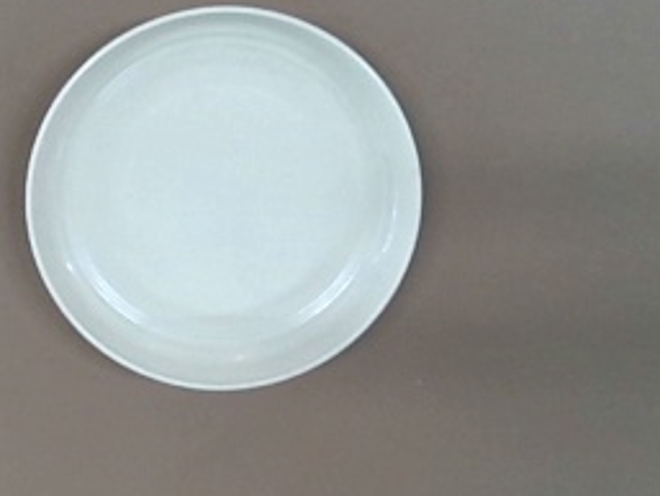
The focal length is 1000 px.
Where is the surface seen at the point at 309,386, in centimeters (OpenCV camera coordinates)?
(-1.3, 7.7, 56.1)

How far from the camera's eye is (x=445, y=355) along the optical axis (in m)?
0.568

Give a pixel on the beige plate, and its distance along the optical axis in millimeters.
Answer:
[224, 199], 519 millimeters

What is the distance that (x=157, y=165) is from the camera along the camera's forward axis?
0.507m

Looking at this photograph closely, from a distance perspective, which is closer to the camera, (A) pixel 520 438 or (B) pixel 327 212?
(B) pixel 327 212

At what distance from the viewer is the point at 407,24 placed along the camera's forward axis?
512 mm

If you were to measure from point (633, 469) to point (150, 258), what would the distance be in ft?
1.002

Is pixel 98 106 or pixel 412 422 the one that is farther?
pixel 412 422

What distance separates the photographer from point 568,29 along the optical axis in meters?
0.526

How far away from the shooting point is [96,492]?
0.561m

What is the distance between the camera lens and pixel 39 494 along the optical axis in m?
0.556

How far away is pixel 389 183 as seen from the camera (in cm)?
52.0

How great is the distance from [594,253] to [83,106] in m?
0.283

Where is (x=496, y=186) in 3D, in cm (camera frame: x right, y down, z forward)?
(8.5, -3.2, 54.4)

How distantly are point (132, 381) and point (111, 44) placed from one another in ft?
0.619

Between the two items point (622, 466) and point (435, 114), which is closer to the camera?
point (435, 114)

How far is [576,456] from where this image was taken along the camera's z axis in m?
0.598

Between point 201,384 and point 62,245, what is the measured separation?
10.4 cm
